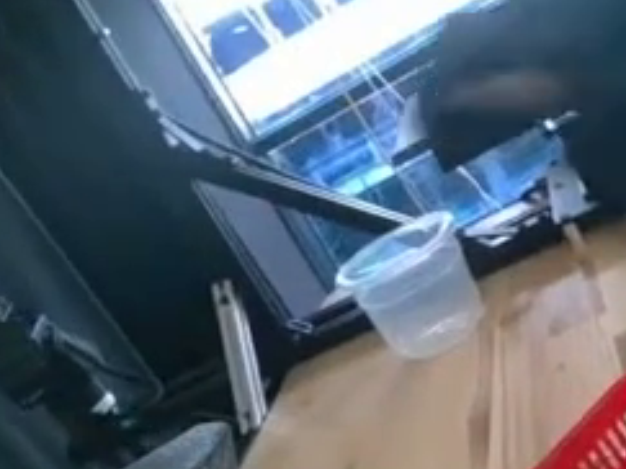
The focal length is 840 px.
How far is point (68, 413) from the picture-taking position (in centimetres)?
92.1

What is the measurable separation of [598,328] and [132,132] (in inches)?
17.63

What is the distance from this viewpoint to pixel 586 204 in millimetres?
717

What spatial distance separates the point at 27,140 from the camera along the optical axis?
295.4 cm

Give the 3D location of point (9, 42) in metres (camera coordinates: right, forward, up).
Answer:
(-0.959, 2.877, 0.605)

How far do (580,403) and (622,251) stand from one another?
0.688ft

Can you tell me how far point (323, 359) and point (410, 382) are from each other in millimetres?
189

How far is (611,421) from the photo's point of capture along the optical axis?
35.6 centimetres

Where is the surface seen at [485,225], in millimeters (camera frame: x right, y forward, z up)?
(170, 812, 8)

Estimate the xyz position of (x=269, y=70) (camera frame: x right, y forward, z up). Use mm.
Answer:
(-164, 3564, 662)

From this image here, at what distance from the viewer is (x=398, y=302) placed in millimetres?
664

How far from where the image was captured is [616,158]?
0.995 feet

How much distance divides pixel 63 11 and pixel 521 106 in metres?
0.549

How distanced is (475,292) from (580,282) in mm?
90

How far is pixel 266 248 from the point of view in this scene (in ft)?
2.806

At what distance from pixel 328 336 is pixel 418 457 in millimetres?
312

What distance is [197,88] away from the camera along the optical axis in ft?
11.535

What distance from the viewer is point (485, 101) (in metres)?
0.303
